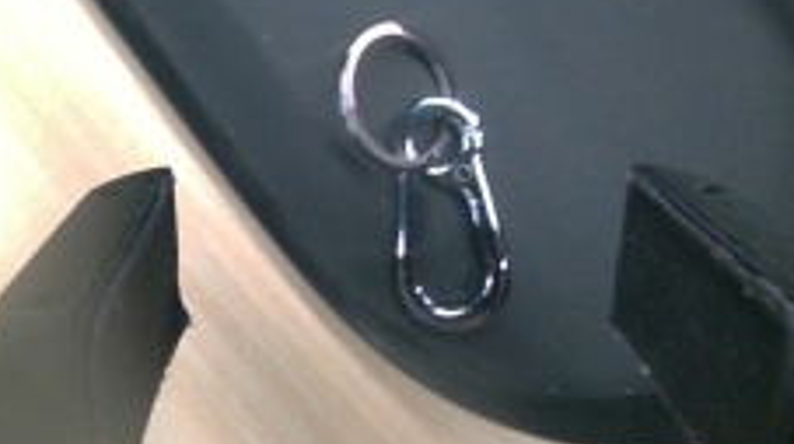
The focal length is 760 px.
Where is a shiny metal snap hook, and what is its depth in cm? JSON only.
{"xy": [452, 173], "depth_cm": 16.3}
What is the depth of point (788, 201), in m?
0.16
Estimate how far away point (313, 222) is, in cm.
16.3
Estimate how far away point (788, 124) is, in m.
0.16
